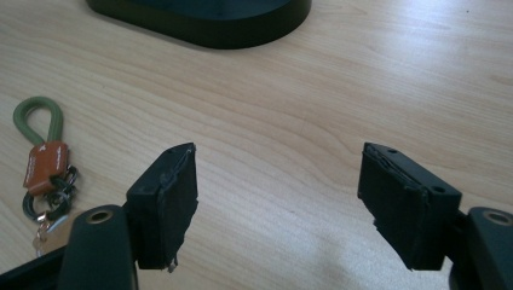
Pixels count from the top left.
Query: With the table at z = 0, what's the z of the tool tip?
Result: The drop is 2.1 inches.
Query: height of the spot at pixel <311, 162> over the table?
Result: Its height is 0.0 inches.
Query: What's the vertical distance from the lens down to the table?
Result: It's 6.0 inches up.
